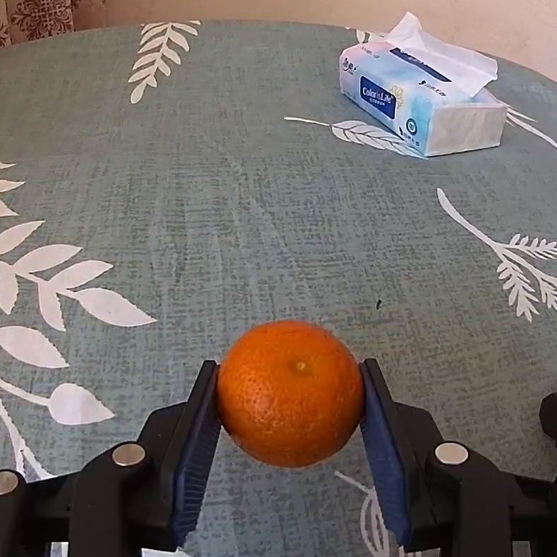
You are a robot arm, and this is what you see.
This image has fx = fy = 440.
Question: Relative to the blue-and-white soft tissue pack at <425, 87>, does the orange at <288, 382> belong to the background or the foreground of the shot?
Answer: the foreground

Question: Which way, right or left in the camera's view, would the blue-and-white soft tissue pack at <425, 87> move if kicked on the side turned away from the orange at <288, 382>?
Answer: left

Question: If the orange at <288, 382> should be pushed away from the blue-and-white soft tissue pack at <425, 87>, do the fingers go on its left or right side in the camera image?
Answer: right

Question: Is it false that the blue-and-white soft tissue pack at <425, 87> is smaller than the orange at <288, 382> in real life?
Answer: yes

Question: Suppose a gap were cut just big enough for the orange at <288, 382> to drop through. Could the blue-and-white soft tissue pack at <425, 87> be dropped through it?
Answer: no

